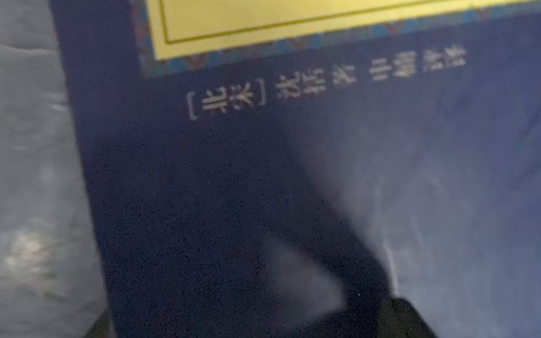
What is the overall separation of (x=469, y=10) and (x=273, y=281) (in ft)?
0.206

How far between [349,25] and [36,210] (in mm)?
78

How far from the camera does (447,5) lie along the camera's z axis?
0.083m

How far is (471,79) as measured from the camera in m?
0.089

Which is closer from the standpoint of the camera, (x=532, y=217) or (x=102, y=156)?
(x=102, y=156)

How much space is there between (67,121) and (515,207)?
0.326 ft

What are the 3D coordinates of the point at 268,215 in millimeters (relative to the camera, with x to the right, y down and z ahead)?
(-1, 8, 89)

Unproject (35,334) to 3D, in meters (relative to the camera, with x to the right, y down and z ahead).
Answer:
(-0.055, 0.035, 0.109)

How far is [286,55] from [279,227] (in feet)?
0.104

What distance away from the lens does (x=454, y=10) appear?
0.273ft

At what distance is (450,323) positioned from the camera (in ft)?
0.353

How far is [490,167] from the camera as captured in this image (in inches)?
3.81

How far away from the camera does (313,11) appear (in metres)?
0.078

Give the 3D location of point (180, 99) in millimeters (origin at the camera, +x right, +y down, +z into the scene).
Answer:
(-16, -12, 78)

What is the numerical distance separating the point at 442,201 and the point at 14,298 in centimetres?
9.7

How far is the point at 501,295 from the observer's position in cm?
10.9

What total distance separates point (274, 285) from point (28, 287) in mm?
58

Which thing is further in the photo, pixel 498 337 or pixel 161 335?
pixel 498 337

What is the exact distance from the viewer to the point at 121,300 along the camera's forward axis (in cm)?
8.7

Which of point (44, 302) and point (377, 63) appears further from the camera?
point (44, 302)

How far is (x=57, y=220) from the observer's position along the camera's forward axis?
102mm
